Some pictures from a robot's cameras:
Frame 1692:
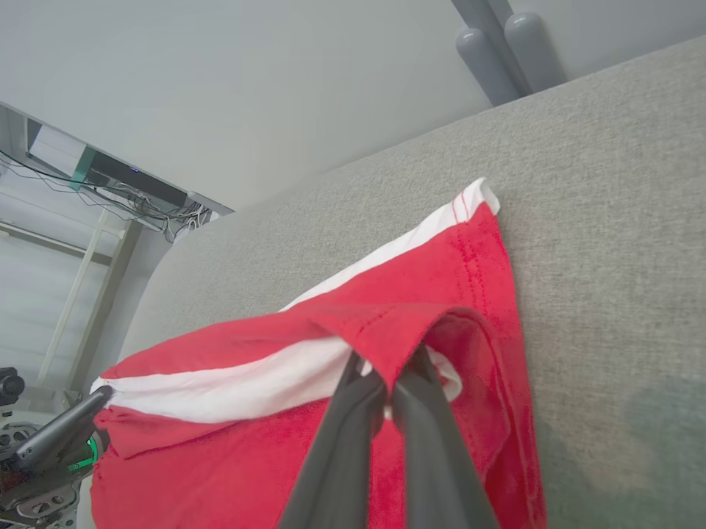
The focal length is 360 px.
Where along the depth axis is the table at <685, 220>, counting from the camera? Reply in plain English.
0.108m or so.
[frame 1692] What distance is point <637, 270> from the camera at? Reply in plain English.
That's 0.111m.
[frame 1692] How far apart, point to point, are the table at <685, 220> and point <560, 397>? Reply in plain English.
About 0.070m apart.
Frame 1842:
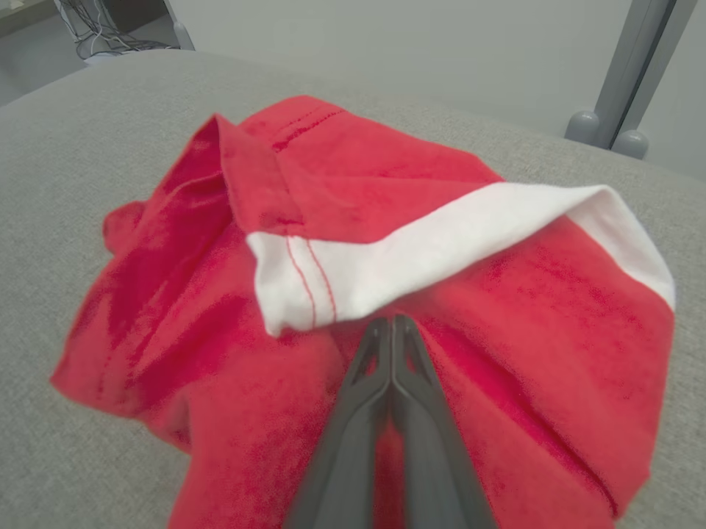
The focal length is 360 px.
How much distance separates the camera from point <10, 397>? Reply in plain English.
Roughly 0.156m.
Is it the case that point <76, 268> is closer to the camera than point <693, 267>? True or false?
False.
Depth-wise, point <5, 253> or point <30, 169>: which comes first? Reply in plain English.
Point <5, 253> is in front.
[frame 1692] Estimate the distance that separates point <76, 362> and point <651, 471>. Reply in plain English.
The distance is about 2.937m.
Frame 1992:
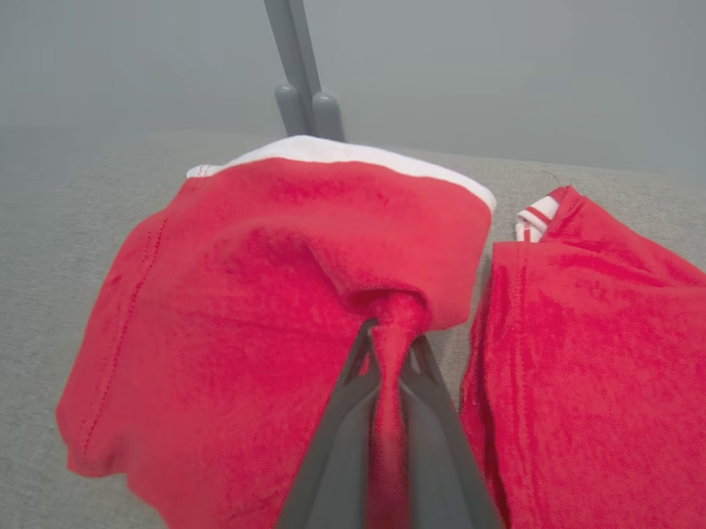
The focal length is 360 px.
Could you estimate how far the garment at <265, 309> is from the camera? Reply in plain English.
Estimated at 0.126m.
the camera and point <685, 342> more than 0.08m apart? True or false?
True.
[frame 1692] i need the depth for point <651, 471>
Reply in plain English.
I'd say 0.086m.
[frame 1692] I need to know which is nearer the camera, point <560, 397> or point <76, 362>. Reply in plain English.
That's point <560, 397>.
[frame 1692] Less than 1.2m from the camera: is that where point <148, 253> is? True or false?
False.
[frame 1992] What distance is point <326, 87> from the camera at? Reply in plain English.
Its depth is about 0.559m.
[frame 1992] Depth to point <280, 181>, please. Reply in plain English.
I'd estimate 0.151m.
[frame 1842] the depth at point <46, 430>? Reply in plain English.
The camera is 0.143m from point <46, 430>.
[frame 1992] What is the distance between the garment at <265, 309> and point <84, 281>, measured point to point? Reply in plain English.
Looks like 0.157m.
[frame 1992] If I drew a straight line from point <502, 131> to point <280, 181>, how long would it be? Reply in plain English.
roughly 0.468m
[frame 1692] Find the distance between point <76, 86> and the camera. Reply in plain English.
It's 0.789m away.
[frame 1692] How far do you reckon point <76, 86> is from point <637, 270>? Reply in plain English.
Estimated: 1.009m.
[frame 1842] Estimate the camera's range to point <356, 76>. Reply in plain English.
Looks like 0.703m.
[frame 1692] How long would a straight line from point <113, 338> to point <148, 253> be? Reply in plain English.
Around 0.584m.
